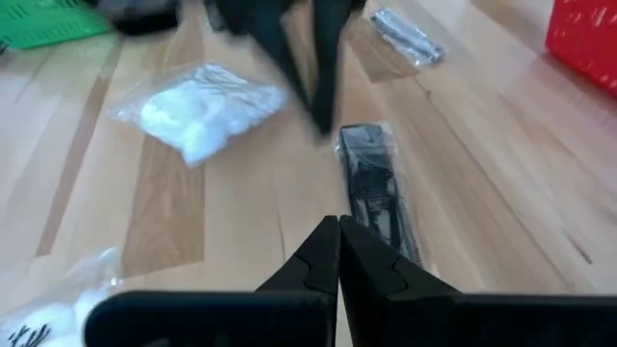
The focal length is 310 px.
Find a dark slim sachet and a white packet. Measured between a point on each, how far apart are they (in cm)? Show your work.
Dark slim sachet: pixel (376, 188), depth ~ 18.2 cm
White packet: pixel (198, 107), depth ~ 20.2 cm
Offset in the image plane ~ 12.2 cm
Depth offset = 20.2 - 18.2 = 2.0 cm
Distance = sqrt(offset in the image plane**2 + depth offset**2) = sqrt(12.2**2 + 2.0**2) = 12.4 cm
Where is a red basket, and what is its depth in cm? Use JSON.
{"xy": [588, 40], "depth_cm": 20.6}
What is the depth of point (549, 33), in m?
0.233
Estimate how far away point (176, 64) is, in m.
0.297
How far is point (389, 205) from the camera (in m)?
0.174
